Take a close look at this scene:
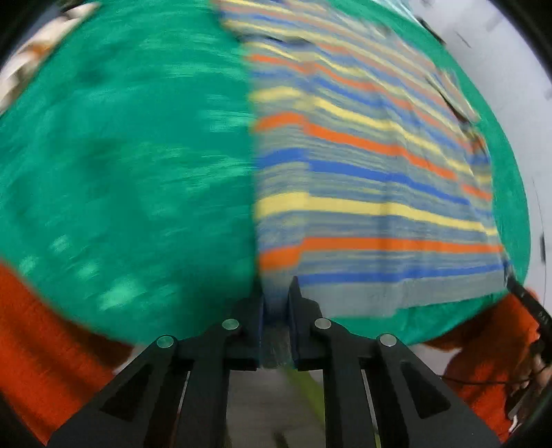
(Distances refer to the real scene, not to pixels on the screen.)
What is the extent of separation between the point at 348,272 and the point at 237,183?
0.091 meters

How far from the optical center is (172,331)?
4.15 inches

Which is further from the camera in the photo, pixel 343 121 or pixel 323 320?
pixel 343 121

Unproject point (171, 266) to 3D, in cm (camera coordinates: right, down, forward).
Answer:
(-5.8, 2.2, 11.0)

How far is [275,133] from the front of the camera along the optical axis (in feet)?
0.436

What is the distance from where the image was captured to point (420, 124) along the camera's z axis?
18.1 cm

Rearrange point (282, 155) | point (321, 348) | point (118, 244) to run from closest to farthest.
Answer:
point (321, 348)
point (118, 244)
point (282, 155)

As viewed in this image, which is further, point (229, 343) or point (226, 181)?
point (226, 181)

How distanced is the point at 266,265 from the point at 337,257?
1.86 inches

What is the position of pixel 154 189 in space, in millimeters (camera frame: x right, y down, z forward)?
(-70, -23, 110)

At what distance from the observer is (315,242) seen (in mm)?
131

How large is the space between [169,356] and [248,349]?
0.029 metres

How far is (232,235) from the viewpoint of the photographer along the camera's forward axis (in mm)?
121

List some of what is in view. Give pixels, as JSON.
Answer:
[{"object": "white wall", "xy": [518, 69]}]

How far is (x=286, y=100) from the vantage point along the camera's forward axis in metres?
0.140

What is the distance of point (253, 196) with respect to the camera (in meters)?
0.125

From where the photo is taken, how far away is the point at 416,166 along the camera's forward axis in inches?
6.37

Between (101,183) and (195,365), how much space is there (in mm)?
119
